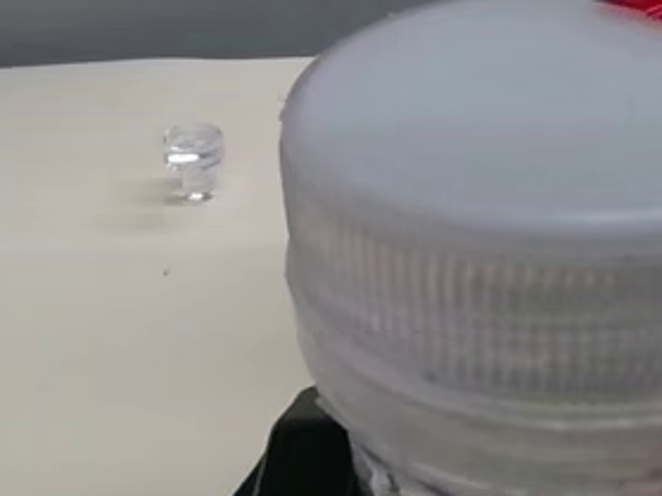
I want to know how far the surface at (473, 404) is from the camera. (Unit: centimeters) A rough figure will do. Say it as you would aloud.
Five centimetres
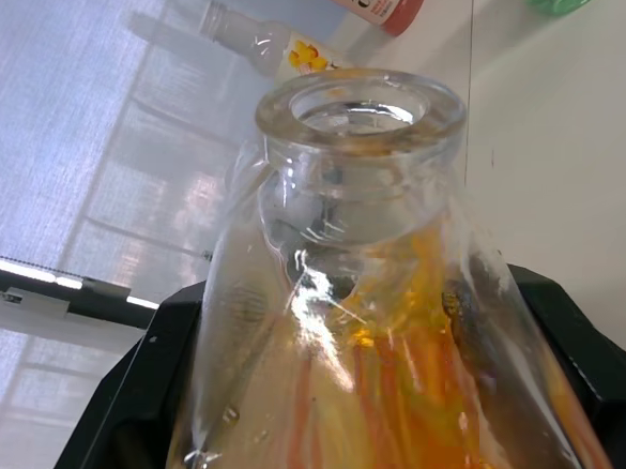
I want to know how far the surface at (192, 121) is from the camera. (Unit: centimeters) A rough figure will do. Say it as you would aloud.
Eighty centimetres
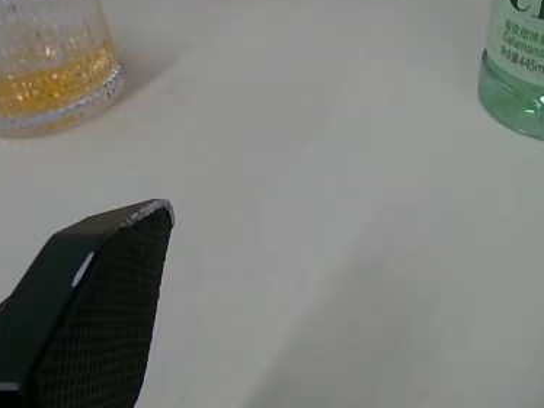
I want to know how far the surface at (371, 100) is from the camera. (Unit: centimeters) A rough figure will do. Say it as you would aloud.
Twenty-three centimetres
